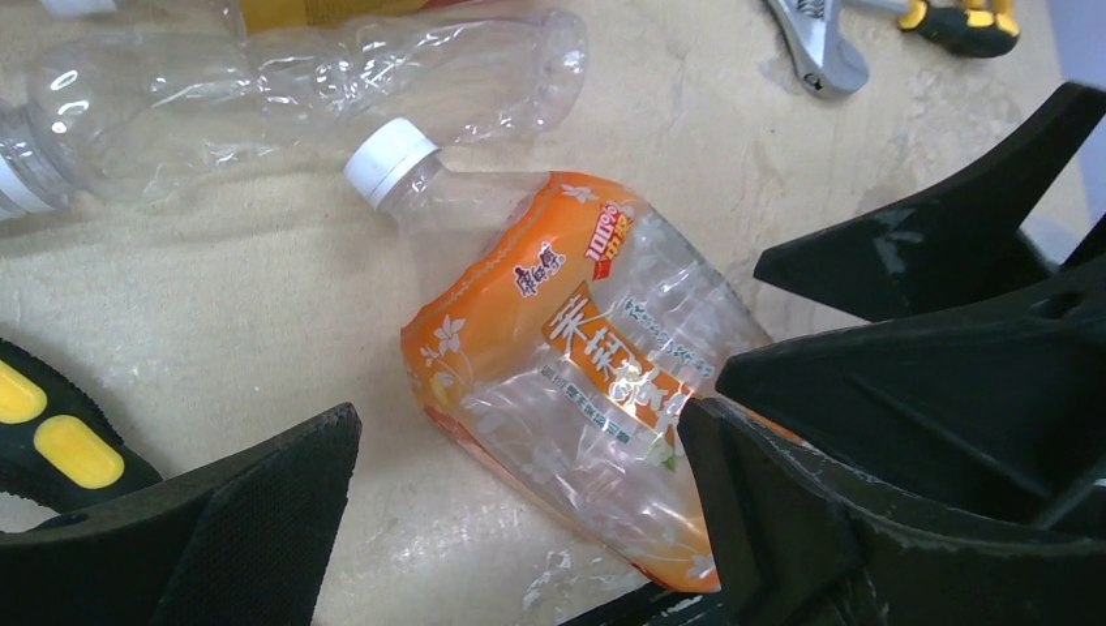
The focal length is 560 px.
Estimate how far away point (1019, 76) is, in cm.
45.6
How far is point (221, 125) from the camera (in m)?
0.200
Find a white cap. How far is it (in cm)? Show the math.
Location: (393, 150)
Endpoints: (356, 188), (418, 130)
Size in pixels = √((418 - 356)² + (188 - 130)²) = 85 px
Physical size ≈ 2.8 cm
Depth = focal length · physical size / size in pixels = 560 · 2.8 / 85 = 18.4 cm
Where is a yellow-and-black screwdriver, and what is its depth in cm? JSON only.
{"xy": [973, 29], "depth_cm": 38.6}
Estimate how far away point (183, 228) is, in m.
0.193
